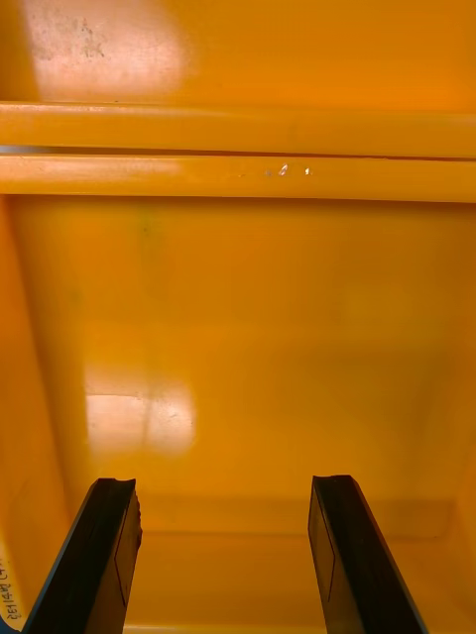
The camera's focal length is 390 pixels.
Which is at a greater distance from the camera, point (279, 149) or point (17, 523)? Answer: Point (17, 523)
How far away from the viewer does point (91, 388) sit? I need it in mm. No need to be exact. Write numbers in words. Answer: Two hundred sixty-one millimetres
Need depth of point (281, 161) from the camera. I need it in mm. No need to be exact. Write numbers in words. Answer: One hundred forty-seven millimetres
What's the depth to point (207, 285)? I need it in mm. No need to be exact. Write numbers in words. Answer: Two hundred thirty-one millimetres
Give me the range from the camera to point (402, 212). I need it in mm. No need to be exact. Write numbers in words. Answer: Two hundred fourteen millimetres
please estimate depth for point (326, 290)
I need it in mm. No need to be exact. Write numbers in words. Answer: Two hundred thirty-one millimetres
